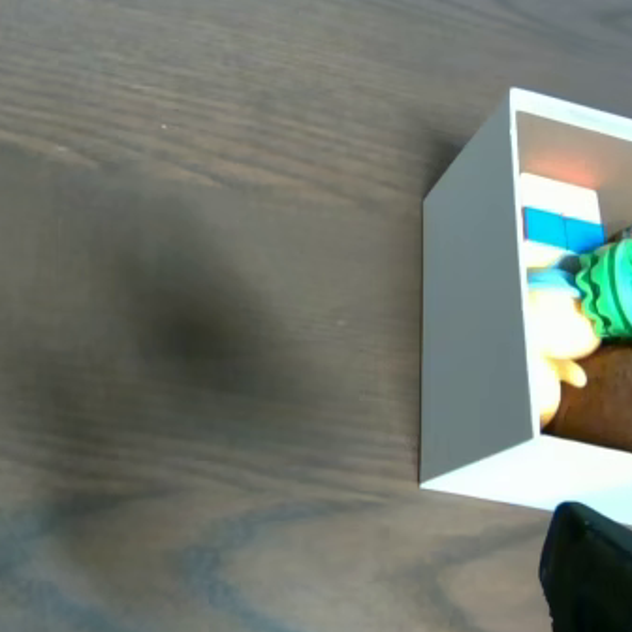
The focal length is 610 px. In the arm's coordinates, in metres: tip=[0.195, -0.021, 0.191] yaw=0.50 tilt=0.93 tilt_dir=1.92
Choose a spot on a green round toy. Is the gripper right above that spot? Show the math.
Green round toy: at (625, 286)
Where the gripper would land: (148, 588)
Gap right in the picture ≈ 0.222 m
Gap up in the picture ≈ 0.139 m
Picture right, in the arm's axes = (cos(yaw), sin(yaw)) = (cos(0.50), sin(0.50)) = (0.878, 0.479)
Picture up, in the arm's axes = (-sin(yaw), cos(yaw)) = (-0.479, 0.878)
Move = gap right · picture right + gap up · picture up = 0.222 · (0.878, 0.479) + 0.139 · (-0.479, 0.878) = (0.128, 0.228) m
Target = tip + move = (0.195, -0.021) + (0.128, 0.228) = (0.323, 0.207) m
Distance to move = √(0.128² + 0.228²) = 0.261 m
Lined up (within 0.02 m)? 0.261 ≥ 0.02, so no
